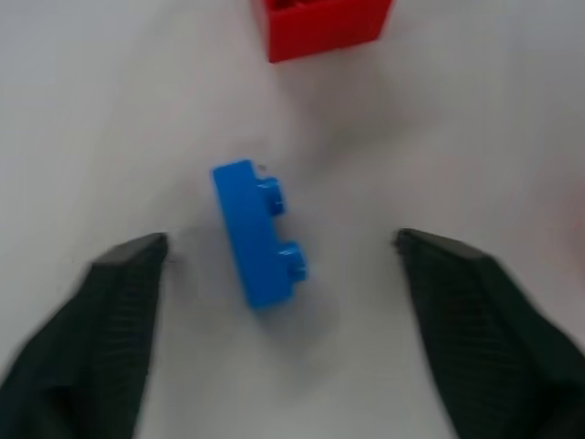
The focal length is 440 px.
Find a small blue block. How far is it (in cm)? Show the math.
Position in the image: (259, 234)
Opposite edges: (240, 161), (281, 301)
Apparent size = √((281 - 240)² + (301 - 161)²) = 146 px
True size ≈ 3.2 cm
Depth = focal length × true size / apparent size = 440 × 3.2 / 146 = 9.6 cm
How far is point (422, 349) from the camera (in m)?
0.092
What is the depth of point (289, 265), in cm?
9.3
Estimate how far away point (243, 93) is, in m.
0.116
